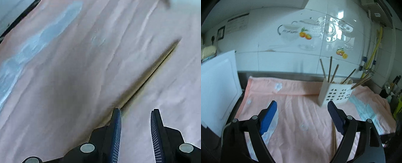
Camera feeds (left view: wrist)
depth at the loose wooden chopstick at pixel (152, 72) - 0.240 meters.
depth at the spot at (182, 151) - 0.072 meters.
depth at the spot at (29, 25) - 0.453 meters.
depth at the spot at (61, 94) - 0.272 meters.
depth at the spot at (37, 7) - 0.512 meters.
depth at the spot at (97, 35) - 0.327 meters.
